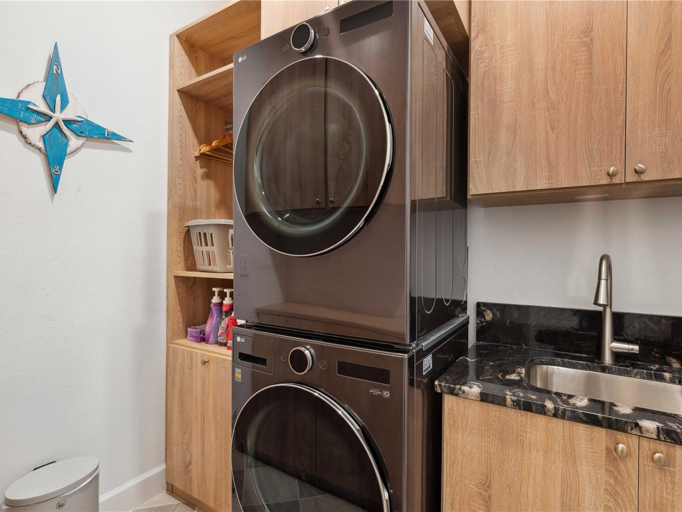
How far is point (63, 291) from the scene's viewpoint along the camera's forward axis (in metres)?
1.67

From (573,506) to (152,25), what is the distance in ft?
8.62

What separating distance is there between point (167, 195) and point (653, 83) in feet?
6.87

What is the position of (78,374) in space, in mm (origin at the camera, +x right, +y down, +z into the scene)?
(-1182, 535, 1720)

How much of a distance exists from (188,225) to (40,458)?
46.0 inches

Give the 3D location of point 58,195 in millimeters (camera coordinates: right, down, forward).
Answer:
(-1214, -262, 1646)

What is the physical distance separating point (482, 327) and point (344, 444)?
2.86ft

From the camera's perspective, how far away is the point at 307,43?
1096 millimetres

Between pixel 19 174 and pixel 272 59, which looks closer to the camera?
pixel 272 59

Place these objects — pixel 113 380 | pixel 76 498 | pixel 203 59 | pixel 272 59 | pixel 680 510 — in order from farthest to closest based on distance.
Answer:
pixel 203 59, pixel 113 380, pixel 76 498, pixel 272 59, pixel 680 510

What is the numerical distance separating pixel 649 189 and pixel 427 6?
91 centimetres

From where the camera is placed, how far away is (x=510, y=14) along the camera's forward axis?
3.99 ft

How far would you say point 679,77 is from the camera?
1.00 meters

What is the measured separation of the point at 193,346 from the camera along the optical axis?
1932 mm

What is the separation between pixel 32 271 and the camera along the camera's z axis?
1577 millimetres

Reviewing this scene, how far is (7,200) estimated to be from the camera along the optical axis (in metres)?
1.51

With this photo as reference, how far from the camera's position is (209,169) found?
2.22m

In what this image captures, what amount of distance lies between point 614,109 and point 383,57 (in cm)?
70

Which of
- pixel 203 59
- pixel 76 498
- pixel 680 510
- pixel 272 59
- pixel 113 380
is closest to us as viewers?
pixel 680 510

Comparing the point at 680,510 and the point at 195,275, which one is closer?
the point at 680,510

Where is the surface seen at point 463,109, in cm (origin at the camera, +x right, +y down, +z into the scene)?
(49, -59, 149)

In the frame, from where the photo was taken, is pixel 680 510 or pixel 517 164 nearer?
pixel 680 510

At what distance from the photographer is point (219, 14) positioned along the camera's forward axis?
1820 mm
